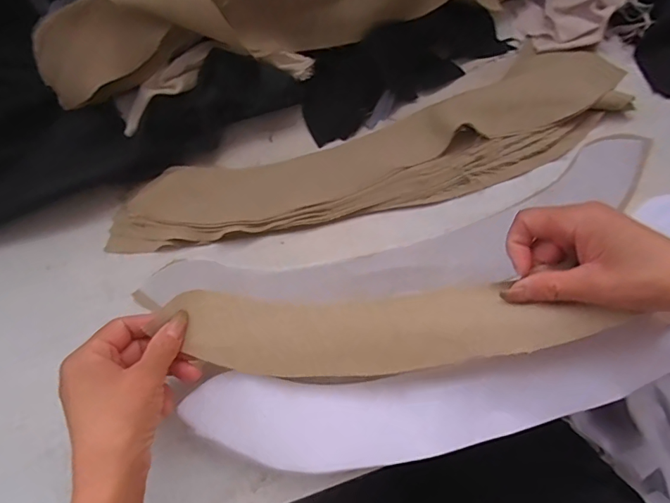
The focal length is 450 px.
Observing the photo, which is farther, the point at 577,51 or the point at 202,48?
the point at 577,51

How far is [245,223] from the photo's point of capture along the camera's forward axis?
0.393 metres

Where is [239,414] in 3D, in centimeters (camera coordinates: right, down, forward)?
(-6.8, 11.6, 31.9)

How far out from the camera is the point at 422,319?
31.5cm

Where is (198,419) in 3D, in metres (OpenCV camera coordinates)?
(-0.098, 0.121, 0.321)

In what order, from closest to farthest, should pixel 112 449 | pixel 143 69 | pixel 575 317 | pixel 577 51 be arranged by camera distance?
pixel 112 449 < pixel 575 317 < pixel 143 69 < pixel 577 51

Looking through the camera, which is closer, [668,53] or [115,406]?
[115,406]

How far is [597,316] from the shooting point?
285 millimetres

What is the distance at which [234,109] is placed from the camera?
0.416 m

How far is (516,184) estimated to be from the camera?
1.346 ft

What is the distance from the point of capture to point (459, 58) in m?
0.465

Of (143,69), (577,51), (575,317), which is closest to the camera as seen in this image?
(575,317)

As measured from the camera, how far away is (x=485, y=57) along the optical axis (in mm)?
465

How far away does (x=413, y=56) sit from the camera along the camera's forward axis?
0.444 meters

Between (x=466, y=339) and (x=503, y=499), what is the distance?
0.194 meters

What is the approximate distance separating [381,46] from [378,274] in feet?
0.743

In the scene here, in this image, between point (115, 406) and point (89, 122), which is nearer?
point (115, 406)

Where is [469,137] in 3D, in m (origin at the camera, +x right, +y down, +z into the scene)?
(0.122, -0.104, 0.406)

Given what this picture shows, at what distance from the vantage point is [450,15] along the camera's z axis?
44.2 centimetres

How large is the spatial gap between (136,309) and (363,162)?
240 millimetres

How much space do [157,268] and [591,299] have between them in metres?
0.335

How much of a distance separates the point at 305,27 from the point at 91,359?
1.103 feet

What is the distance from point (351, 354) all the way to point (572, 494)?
243 millimetres
